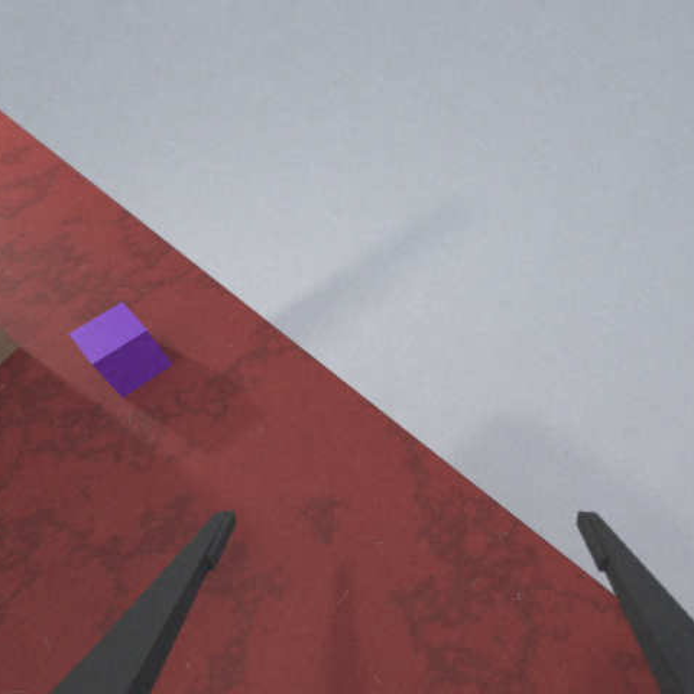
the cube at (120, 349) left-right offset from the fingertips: Left by 0.141 metres
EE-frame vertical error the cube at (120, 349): Up by 0.008 metres
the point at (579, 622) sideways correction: Right by 0.063 metres
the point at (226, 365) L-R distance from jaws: Left by 0.098 metres
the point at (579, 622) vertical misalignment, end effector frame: Down by 0.065 metres
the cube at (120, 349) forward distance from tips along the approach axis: 0.121 metres
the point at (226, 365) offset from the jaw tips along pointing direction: 0.141 metres
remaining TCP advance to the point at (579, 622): 0.026 metres
